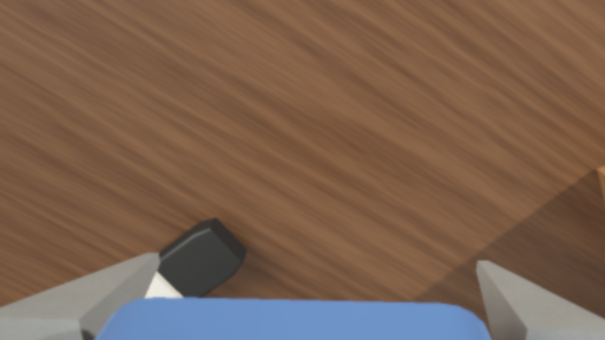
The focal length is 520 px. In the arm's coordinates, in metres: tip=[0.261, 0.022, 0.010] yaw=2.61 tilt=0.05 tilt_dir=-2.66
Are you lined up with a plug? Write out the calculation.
Plug: pixel (197, 262)
Going straight down, the gripper lands at: (323, 211)
Offset right in the picture ~ -0.047 m
Offset up in the picture ~ -0.016 m
Picture right, in the arm's axes = (cos(yaw), sin(yaw)) = (cos(2.61), sin(2.61)) = (-0.862, 0.507)
Picture up, in the arm's axes = (-sin(yaw), cos(yaw)) = (-0.507, -0.862)
Move = offset right * picture right + offset up * picture up = -0.047 * (-0.862, 0.507) + (-0.016) * (-0.507, -0.862) = (0.049, -0.010) m
Goal = tip + move = (0.261, 0.022) + (0.049, -0.010) = (0.310, 0.012) m
Length of the move = sqrt(0.049**2 + (-0.010)**2) = 0.050 m
Lined up (within 0.02 m)? 0.050 >= 0.02, so no
